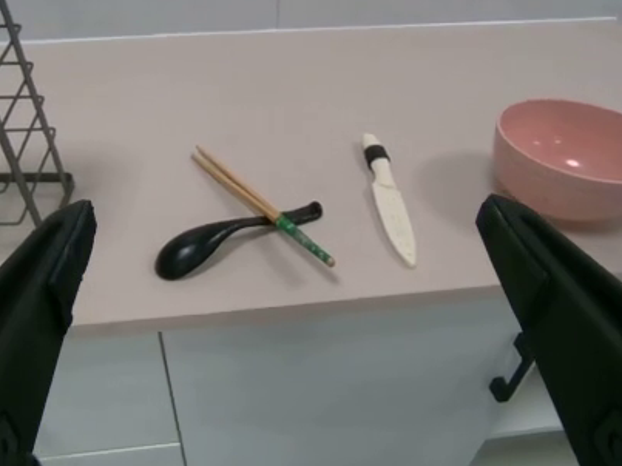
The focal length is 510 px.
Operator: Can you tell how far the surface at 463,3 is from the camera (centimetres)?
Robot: 90.4 centimeters.
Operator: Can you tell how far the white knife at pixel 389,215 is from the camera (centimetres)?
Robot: 47.5 centimeters.
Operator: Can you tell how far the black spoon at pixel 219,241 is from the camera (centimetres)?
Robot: 41.4 centimeters.
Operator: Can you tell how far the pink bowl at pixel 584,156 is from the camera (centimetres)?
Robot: 54.3 centimeters.
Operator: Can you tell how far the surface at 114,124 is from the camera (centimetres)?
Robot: 58.7 centimeters.
